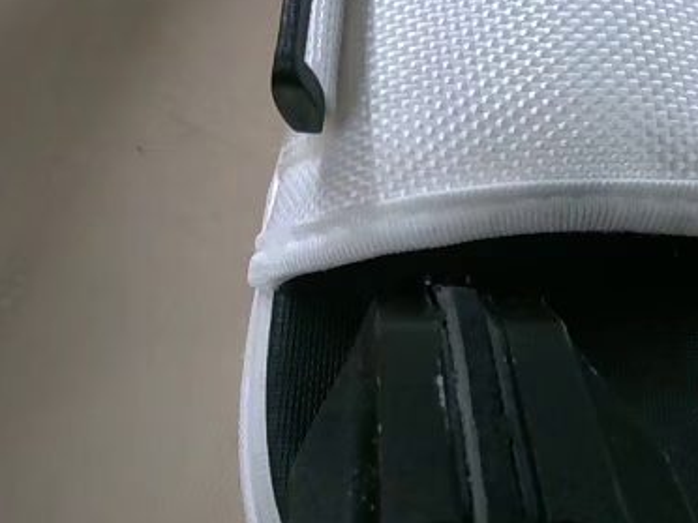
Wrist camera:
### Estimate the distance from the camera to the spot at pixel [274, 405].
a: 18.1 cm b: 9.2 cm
b: 9.2 cm

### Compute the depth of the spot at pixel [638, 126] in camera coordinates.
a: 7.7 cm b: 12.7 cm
a: 7.7 cm

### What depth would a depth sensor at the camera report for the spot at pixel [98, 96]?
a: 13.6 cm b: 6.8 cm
a: 13.6 cm

